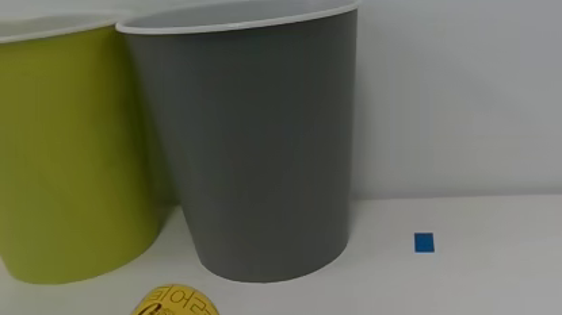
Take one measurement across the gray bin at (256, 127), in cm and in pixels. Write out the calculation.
Physical size ≈ 28.1 cm
Edges: (237, 2), (262, 281)
Size in pixels = √((262 − 237)² + (281 − 2)²) = 280 px
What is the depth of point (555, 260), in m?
0.489
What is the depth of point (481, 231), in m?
0.546
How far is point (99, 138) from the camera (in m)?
0.468
